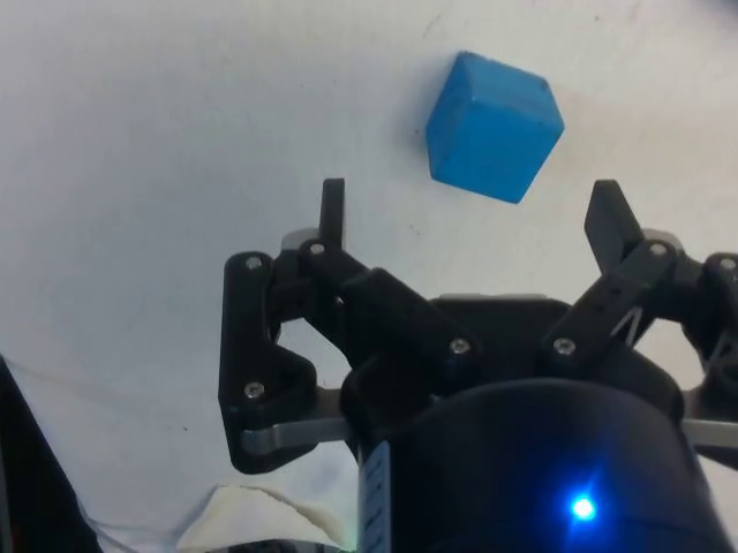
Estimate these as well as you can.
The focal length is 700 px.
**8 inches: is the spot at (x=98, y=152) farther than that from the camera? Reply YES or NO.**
YES.

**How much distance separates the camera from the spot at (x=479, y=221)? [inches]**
17

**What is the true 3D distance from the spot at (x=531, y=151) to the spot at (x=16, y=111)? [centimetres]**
27

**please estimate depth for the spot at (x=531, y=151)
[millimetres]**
345

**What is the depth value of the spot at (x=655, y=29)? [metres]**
0.35

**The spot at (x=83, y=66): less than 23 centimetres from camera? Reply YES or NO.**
NO.

